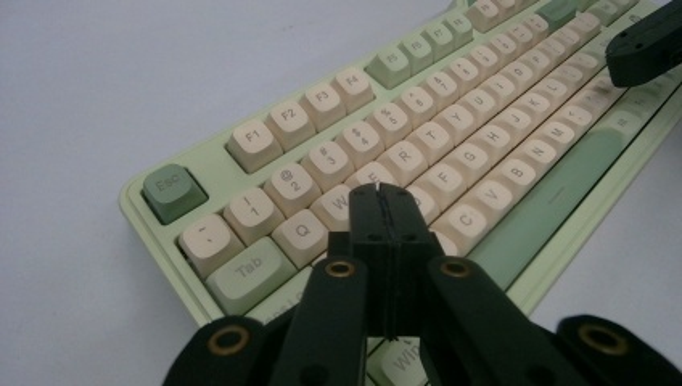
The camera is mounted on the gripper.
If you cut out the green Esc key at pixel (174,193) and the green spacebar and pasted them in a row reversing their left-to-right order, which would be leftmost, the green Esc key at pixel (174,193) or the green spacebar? the green spacebar
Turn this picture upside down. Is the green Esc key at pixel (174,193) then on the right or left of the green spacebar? right
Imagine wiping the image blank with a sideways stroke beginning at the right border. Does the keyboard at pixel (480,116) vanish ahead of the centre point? yes
